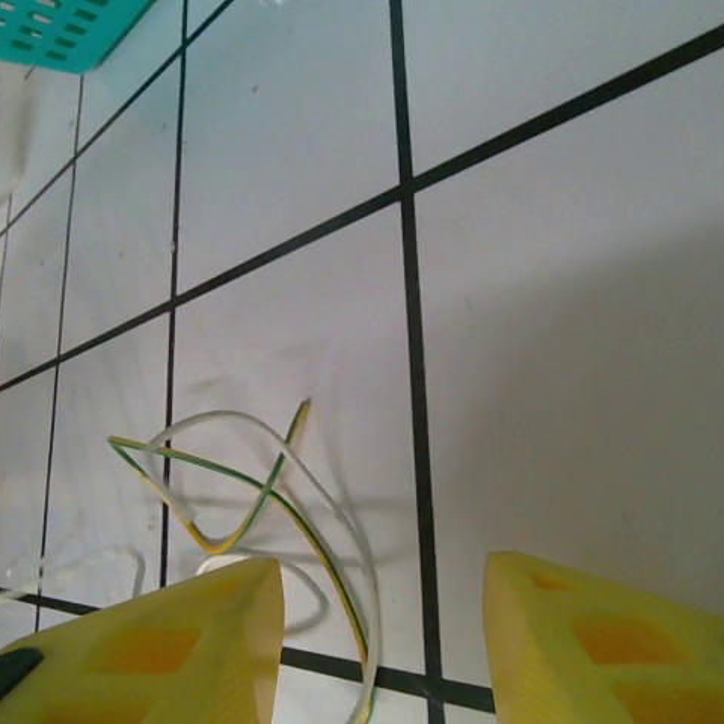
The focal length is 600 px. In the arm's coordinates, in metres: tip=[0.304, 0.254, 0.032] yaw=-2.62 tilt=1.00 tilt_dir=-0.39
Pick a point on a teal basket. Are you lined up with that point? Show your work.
Teal basket: pixel (68, 36)
Where the gripper would land if it went straight down: (459, 579)
Gap right in the image ≈ -0.163 m
Gap up in the image ≈ 0.212 m
Image right, in the arm's axes = (cos(yaw), sin(yaw)) = (cos(-2.62), sin(-2.62)) = (-0.867, -0.498)
Image up, in the arm's axes = (-sin(yaw), cos(yaw)) = (0.498, -0.867)
Move = gap right · image right + gap up · image up = -0.163 · (-0.867, -0.498) + 0.212 · (0.498, -0.867) = (0.247, -0.103) m
Target = tip + move = (0.304, 0.254) + (0.247, -0.103) = (0.551, 0.151) m
Length of the move = √(0.247² + (-0.103)²) = 0.268 m
Lined up (within 0.02 m)? 0.268 ≥ 0.02, so no
